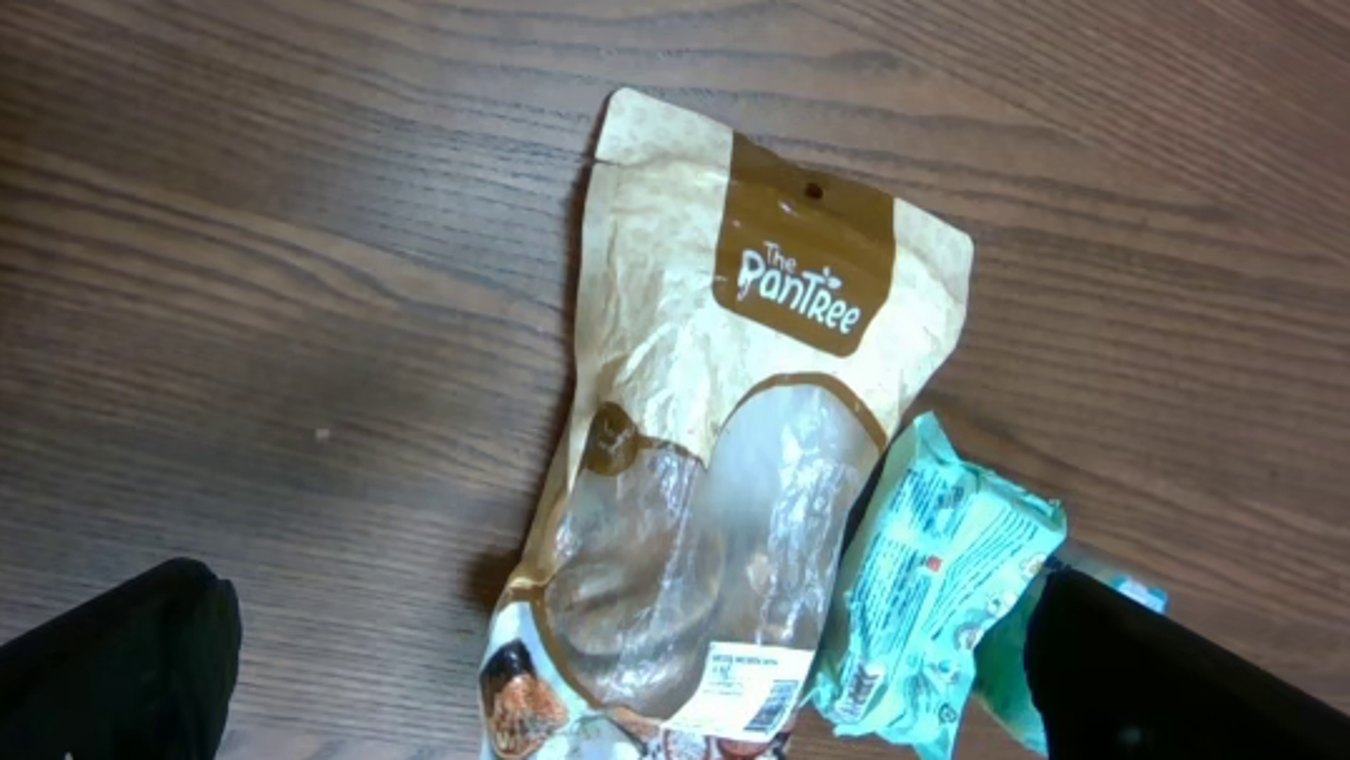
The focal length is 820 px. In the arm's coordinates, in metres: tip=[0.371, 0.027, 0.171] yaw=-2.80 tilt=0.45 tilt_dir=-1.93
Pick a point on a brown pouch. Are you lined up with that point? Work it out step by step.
Brown pouch: at (771, 279)
Going straight down, the gripper lands at: (450, 358)
Offset right in the picture ≈ 0.099 m
Offset up in the picture ≈ 0.027 m
Picture right, in the arm's axes = (cos(yaw), sin(yaw)) = (cos(-2.80), sin(-2.80)) = (-0.942, -0.335)
Picture up, in the arm's axes = (-sin(yaw), cos(yaw)) = (0.335, -0.942)
Move = offset right × picture right + offset up × picture up = 0.099 × (-0.942, -0.335) + 0.027 × (0.335, -0.942) = (-0.084, -0.059) m
New position = tip + move = (0.371, 0.027) + (-0.084, -0.059) = (0.287, -0.032) m
Length of the move = √((-0.084)² + (-0.059)²) = 0.103 m
Lined up (within 0.02 m)? 0.103 ≥ 0.02, so no
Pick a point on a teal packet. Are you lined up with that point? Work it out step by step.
Teal packet: at (959, 535)
Going straight down, the gripper lands at: (450, 358)
Offset right in the picture ≈ 0.179 m
Offset up in the picture ≈ -0.067 m
Picture right, in the arm's axes = (cos(yaw), sin(yaw)) = (cos(-2.80), sin(-2.80)) = (-0.942, -0.335)
Picture up, in the arm's axes = (-sin(yaw), cos(yaw)) = (0.335, -0.942)
Move = offset right × picture right + offset up × picture up = 0.179 × (-0.942, -0.335) + (-0.067) × (0.335, -0.942) = (-0.191, 0.003) m
New position = tip + move = (0.371, 0.027) + (-0.191, 0.003) = (0.180, 0.030) m
Length of the move = √((-0.191)² + 0.003²) = 0.191 m
Lined up (within 0.02 m)? 0.191 ≥ 0.02, so no
